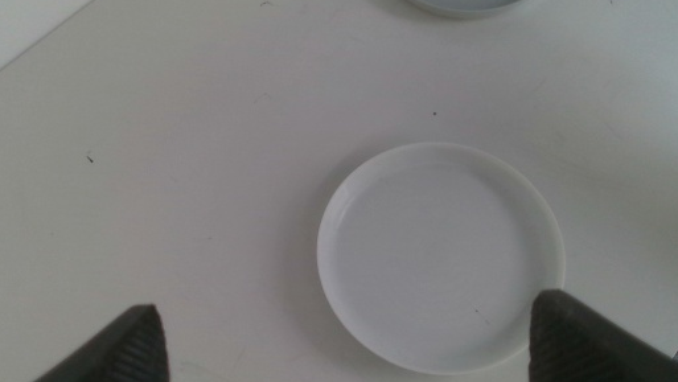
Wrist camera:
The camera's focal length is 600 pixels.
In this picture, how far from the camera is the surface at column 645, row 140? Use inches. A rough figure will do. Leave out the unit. 20
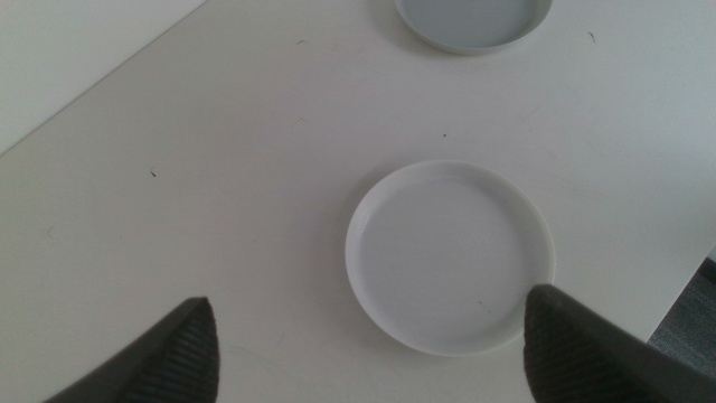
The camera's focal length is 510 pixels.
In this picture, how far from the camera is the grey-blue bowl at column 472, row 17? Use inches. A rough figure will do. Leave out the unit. 24
